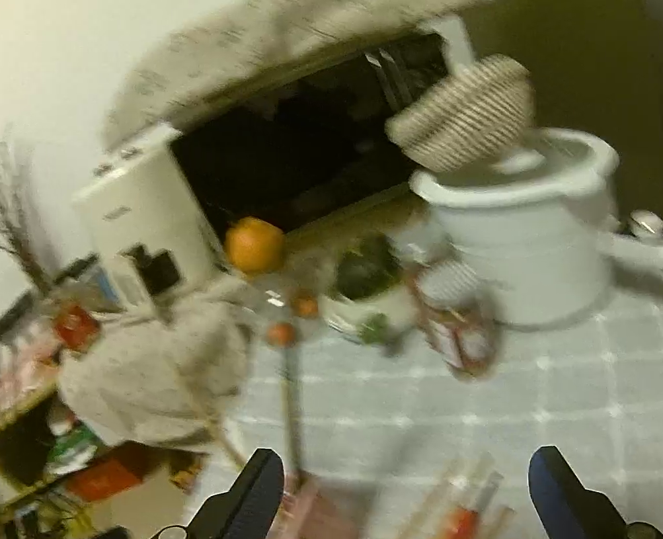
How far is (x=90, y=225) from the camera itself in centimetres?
68.1

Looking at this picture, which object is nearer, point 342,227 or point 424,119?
point 424,119

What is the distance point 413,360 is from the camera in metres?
0.476

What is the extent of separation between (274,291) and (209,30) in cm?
40.9

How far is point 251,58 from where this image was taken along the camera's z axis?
0.528m

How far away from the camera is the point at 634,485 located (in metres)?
0.224

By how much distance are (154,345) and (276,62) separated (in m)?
0.528

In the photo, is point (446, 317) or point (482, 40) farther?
point (482, 40)

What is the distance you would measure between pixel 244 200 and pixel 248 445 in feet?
1.195

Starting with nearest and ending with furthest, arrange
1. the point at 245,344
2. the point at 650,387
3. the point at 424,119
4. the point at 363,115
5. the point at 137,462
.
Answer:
1. the point at 650,387
2. the point at 424,119
3. the point at 363,115
4. the point at 245,344
5. the point at 137,462

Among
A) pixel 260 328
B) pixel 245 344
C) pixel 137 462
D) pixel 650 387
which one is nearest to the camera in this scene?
pixel 650 387

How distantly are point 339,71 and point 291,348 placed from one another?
1.388 feet

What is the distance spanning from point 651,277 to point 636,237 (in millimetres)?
130

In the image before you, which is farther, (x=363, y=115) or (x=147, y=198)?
(x=147, y=198)

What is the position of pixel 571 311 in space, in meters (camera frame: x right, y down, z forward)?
(0.268, 0.040, 0.399)

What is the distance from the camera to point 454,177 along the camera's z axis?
440mm

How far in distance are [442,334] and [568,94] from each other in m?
0.495

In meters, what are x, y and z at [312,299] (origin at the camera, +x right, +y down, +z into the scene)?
(-0.029, 0.046, 0.643)

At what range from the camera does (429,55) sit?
0.562 metres

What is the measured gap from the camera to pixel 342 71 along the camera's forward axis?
56.5 centimetres

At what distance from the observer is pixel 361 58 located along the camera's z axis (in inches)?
21.99

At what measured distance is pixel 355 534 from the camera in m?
0.299

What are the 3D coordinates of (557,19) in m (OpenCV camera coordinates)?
(0.326, -0.428, 0.493)
